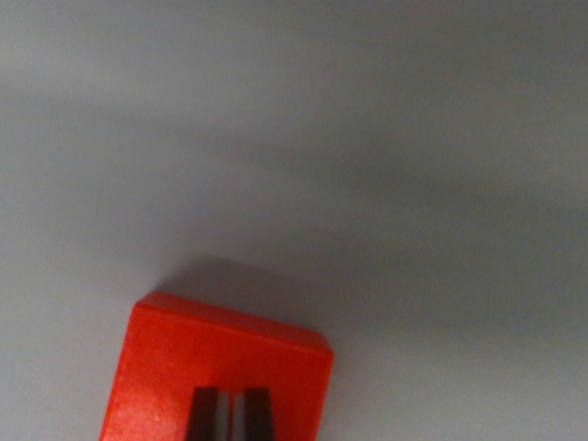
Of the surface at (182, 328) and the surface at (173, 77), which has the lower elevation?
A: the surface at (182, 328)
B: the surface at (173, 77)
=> B: the surface at (173, 77)
